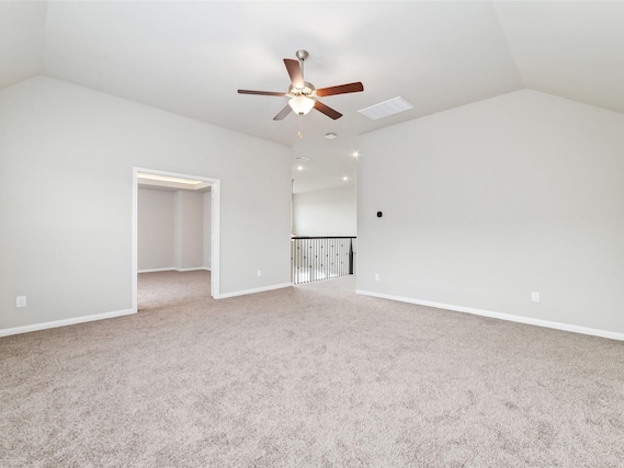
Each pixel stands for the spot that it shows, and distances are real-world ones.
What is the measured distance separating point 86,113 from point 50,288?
2261mm

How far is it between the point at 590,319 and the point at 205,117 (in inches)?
231

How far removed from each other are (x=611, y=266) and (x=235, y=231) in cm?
521

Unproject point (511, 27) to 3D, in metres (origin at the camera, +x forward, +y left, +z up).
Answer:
(2.54, -1.70, 1.76)

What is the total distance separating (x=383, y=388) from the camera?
2.20 meters

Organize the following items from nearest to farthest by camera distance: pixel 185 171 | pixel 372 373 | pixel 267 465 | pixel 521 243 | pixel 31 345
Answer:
pixel 267 465 < pixel 372 373 < pixel 31 345 < pixel 521 243 < pixel 185 171

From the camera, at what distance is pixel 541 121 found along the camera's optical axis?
3.72 m

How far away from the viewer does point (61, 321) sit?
3561 millimetres

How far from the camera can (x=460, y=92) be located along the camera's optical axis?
3.87m

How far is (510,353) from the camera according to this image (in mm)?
2869

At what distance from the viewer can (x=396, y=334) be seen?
3.37m

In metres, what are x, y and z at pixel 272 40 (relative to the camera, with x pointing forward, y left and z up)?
(2.74, 0.37, 1.82)

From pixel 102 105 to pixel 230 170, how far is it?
2.05 meters

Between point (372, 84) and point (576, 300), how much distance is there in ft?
11.6

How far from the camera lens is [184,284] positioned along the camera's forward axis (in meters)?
6.51

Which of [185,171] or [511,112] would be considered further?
[185,171]

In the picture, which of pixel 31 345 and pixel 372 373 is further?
pixel 31 345

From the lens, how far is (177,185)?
8.31m

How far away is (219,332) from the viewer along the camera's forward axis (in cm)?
340

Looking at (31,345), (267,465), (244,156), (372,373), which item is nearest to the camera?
(267,465)

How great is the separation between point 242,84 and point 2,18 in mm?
2073

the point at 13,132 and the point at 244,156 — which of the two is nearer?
the point at 13,132

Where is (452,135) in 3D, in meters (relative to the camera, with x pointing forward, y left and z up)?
(4.45, -2.11, 1.49)
